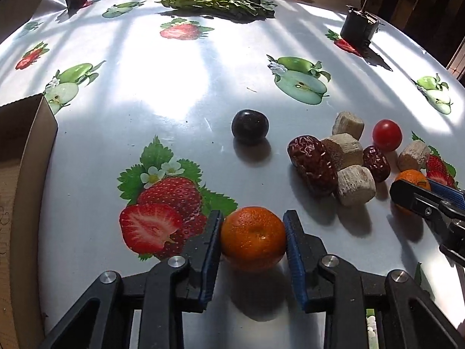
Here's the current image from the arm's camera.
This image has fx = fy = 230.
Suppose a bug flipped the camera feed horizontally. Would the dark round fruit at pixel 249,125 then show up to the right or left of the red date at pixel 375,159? Right
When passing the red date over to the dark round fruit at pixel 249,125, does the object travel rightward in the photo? No
